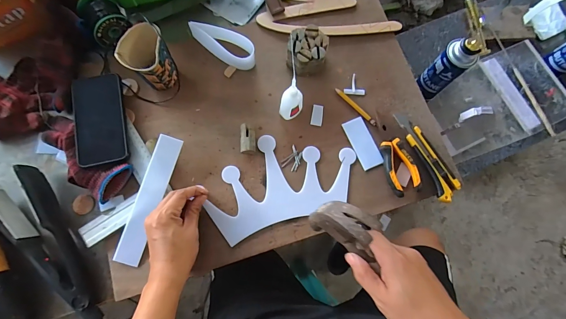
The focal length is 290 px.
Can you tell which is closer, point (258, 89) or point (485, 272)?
point (258, 89)

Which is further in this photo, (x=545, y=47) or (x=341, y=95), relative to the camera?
(x=545, y=47)

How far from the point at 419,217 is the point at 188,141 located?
108.3 cm

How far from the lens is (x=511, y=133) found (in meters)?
0.531

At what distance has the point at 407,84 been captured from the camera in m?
0.554

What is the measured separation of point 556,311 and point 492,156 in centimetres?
94.6

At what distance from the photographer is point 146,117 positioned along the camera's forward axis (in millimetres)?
519

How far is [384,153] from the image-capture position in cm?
50.5

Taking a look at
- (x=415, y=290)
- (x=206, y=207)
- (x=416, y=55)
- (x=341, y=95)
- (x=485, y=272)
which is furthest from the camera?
(x=485, y=272)

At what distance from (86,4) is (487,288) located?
5.144 feet

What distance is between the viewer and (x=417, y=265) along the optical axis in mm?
332

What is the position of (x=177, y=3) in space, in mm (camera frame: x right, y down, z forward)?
(-212, -313, 590)

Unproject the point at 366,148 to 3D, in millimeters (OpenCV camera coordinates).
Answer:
(147, -19, 516)

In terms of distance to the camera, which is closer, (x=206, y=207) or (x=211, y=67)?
(x=206, y=207)

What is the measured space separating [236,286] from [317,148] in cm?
27.7

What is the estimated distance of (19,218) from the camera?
476 mm

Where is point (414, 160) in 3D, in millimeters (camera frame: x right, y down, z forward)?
(226, 1, 506)

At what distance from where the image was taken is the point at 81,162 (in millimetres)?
477

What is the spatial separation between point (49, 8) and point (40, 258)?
1.411ft

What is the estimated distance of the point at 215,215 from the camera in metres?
0.482

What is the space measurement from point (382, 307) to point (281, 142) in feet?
0.972

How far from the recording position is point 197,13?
0.595 m

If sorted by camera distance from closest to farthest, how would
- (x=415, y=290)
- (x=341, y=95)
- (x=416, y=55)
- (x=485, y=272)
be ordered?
(x=415, y=290) < (x=341, y=95) < (x=416, y=55) < (x=485, y=272)
